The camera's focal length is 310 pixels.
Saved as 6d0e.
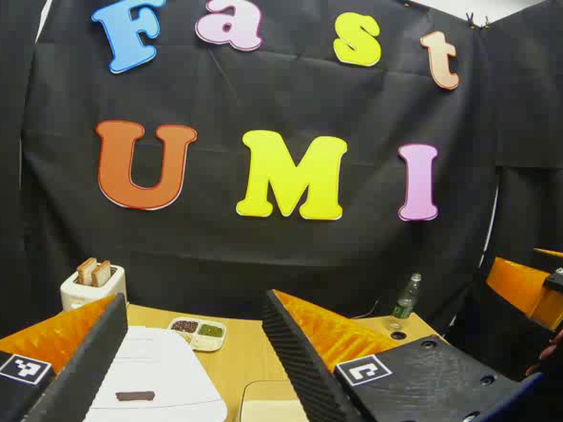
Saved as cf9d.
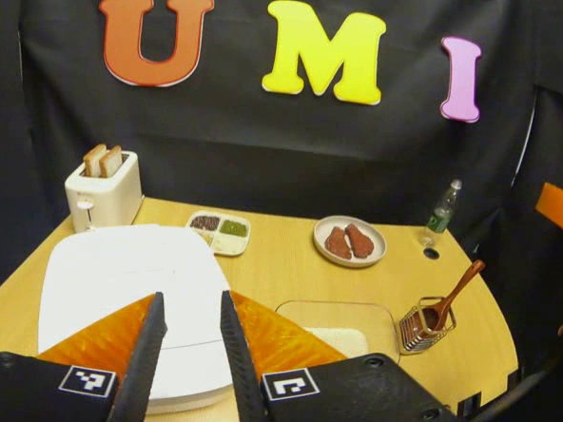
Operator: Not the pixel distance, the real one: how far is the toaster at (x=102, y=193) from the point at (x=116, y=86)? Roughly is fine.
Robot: 36 centimeters
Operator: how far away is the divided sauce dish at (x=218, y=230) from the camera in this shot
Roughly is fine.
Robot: 71 centimeters
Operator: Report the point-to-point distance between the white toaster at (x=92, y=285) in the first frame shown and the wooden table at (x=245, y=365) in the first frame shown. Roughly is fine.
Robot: 41 centimeters
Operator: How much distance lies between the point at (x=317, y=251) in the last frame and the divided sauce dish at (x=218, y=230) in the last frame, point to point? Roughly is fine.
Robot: 24 centimeters
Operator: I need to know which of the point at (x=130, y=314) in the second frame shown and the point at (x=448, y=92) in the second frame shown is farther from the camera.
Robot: the point at (x=448, y=92) in the second frame shown
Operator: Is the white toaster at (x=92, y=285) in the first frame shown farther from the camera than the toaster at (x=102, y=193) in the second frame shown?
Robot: yes
